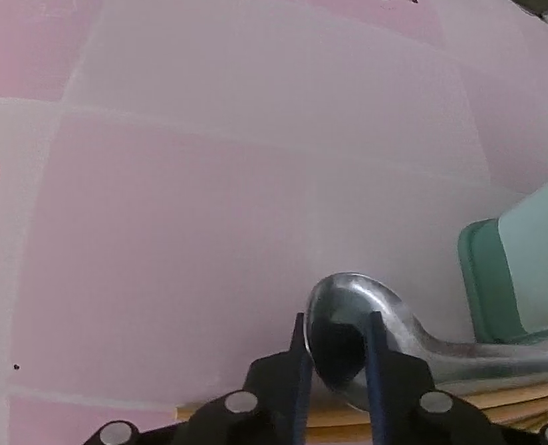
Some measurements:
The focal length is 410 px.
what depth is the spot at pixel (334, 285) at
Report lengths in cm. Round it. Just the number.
12

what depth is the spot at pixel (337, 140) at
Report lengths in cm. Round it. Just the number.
17

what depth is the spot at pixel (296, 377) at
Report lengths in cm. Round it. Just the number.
9

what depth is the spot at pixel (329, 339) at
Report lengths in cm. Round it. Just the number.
11

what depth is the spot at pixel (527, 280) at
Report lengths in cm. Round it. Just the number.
13

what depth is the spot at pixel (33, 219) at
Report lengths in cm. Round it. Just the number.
12

